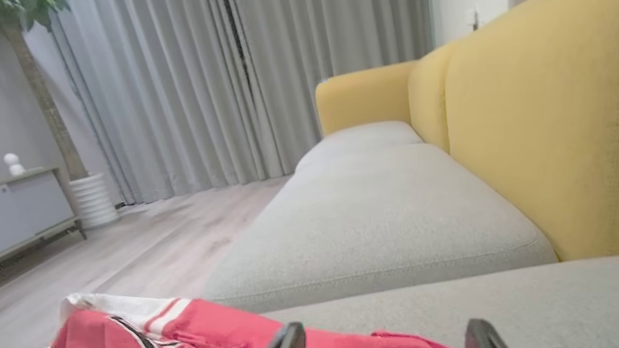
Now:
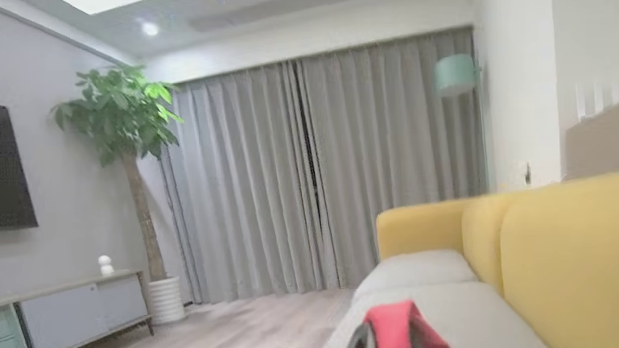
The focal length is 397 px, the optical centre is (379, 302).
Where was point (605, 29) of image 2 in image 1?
out of view
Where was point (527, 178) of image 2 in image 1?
[474, 26]
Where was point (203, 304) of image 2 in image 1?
[136, 205]
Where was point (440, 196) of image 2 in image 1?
[384, 61]
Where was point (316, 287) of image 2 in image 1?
[258, 176]
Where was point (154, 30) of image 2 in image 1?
out of view
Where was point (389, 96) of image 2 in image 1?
out of view
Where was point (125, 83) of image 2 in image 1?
out of view
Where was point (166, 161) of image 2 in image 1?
[59, 34]
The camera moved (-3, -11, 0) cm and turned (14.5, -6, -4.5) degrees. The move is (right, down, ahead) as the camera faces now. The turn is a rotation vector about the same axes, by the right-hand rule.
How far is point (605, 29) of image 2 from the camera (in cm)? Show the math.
Same point in image 1: out of view, so can't triangulate
Estimated depth ~ 149.9 cm
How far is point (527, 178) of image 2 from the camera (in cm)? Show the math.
Same point in image 1: (474, 26)
Lens distortion: small
With the camera's turn undone = (474, 26) rotated by (-14.5, 6, 4.5) degrees = (520, 158)
Parallax in y = 158 - 178 = -20 px
Pixels from centre = 158 - 302 = -144 px
Depth = (focal length * move down - pixels from centre * move ahead) / parallax = (397 * (-11) - (-144) * 0) / (-20) = (-4367 - 0) / (-20) = -4367 / (-20) = 218.3 cm
